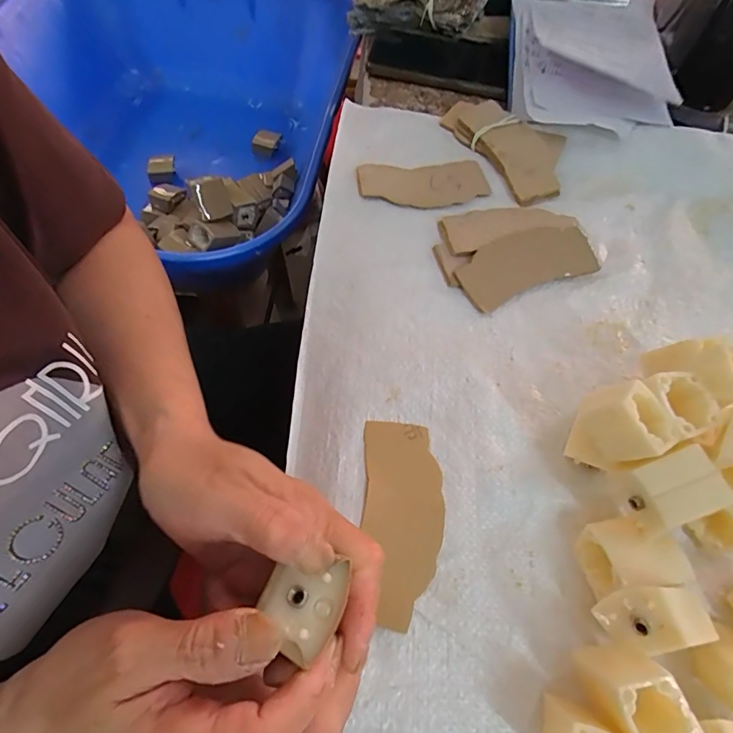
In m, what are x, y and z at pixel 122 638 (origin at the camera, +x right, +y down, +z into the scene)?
(-0.085, 0.095, 0.161)

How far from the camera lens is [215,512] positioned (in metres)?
0.18

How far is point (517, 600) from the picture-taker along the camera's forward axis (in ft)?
0.81

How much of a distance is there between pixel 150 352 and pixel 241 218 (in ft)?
1.09

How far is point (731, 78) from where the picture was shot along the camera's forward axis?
52.3 cm

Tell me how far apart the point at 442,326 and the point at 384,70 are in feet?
0.99

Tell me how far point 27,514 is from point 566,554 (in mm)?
281

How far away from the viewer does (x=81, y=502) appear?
23.8cm

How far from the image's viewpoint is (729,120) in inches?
18.69

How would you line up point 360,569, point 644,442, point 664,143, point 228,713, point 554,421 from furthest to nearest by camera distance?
1. point 664,143
2. point 554,421
3. point 644,442
4. point 360,569
5. point 228,713

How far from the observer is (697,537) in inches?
10.51

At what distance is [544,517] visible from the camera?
269 mm

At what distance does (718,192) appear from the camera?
0.42 metres

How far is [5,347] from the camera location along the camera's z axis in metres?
0.19

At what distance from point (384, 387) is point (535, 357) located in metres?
0.11

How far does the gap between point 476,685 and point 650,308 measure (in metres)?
0.29

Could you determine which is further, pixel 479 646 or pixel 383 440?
pixel 383 440

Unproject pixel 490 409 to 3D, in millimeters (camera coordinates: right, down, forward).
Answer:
(80, 28, 300)

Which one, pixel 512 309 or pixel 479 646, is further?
pixel 512 309

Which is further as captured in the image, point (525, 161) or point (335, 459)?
point (525, 161)

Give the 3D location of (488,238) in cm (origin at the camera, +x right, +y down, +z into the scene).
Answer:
(9.6, -10.1, 36.6)

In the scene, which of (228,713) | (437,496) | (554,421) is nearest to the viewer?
(228,713)

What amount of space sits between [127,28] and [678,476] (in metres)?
0.99
